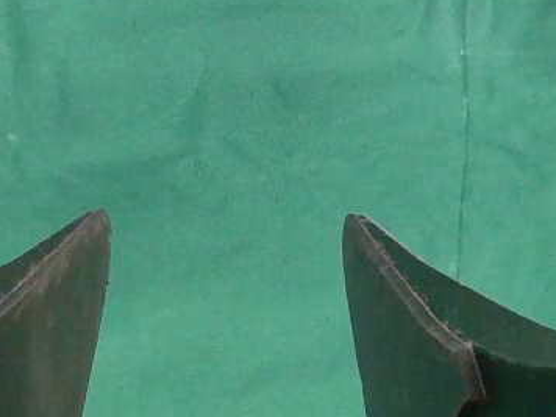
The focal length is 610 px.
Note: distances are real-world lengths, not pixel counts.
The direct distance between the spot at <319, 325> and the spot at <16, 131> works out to 15.0 centimeters.
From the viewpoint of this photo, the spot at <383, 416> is 10.9 centimeters away.
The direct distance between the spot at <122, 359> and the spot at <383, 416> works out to 17.3 centimeters.
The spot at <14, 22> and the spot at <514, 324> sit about 19.5 centimeters from each other.
